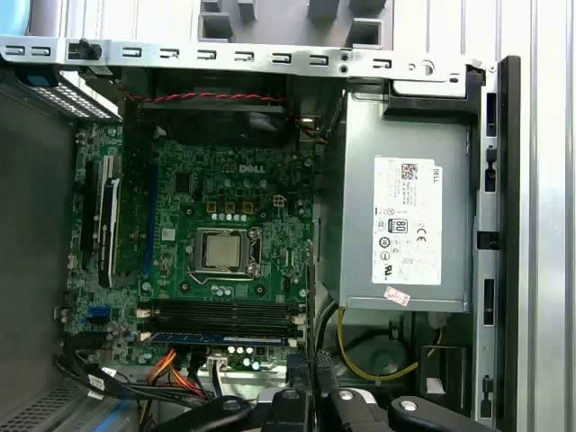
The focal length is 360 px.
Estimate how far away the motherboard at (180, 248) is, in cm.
36.1
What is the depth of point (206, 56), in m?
0.207
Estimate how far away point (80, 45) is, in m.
0.203
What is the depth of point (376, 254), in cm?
21.8
